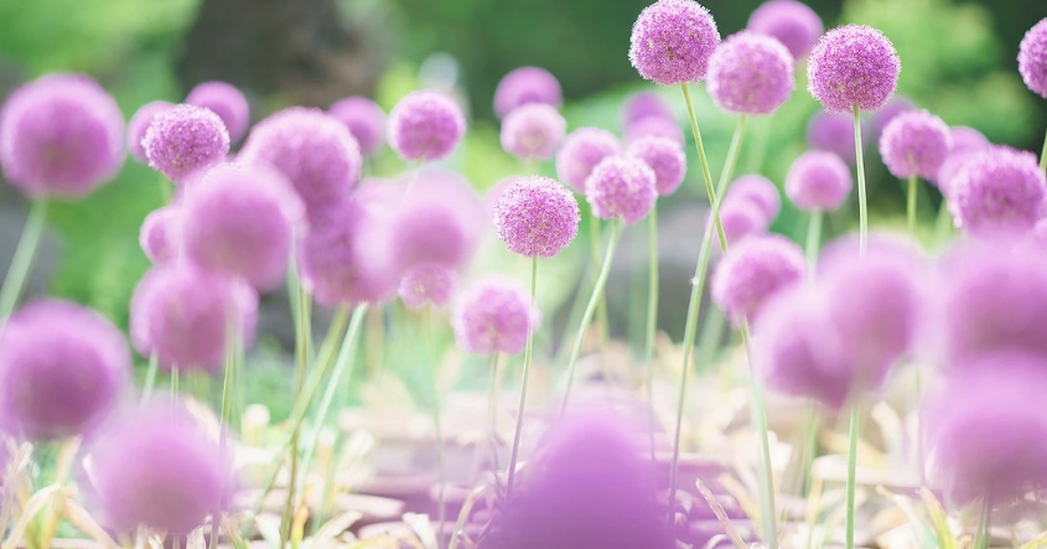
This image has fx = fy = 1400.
### What's the distance to the pink flower ball seen at (750,73) from the camera position?
1.433 m

### What's the distance to the purple flower seen at (495,316) from the camera position?
1.618 m

### What's the distance to point (763,289) from the camera position?
1.374 m

### What's the distance to the spherical bloom seen at (157,472) from the camera position?
1.134 m

### What's the distance to point (1033,314) from the camera position?
1.098 m

### What's the distance to point (801,333) from the camera position?
1.142 m

### How far is point (937,303) from me, looking through this camera?
1.129 m

